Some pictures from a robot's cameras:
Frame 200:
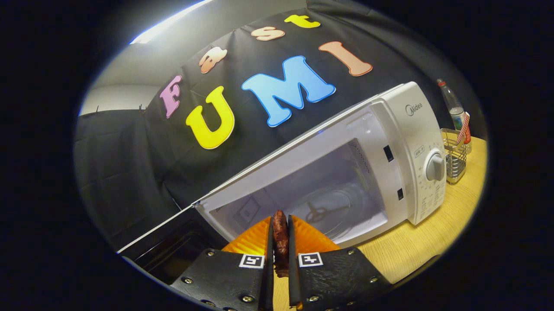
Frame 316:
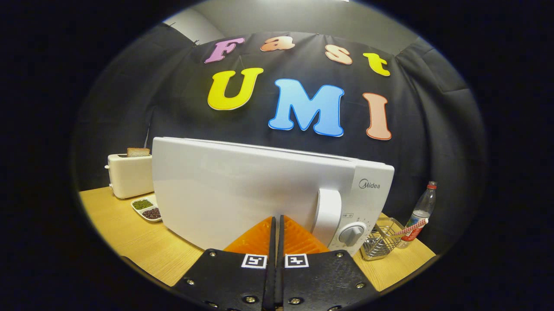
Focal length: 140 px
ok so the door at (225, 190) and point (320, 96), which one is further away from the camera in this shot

Point (320, 96).

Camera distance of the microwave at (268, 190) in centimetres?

14.1 centimeters.

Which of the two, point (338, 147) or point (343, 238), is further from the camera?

Point (338, 147).

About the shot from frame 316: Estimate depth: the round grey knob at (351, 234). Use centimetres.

13.8 centimeters.

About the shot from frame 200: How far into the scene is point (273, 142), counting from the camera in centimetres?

56.8 centimeters.

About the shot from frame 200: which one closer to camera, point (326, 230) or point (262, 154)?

Point (326, 230).

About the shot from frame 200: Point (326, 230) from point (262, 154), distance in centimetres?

42.8 centimeters.

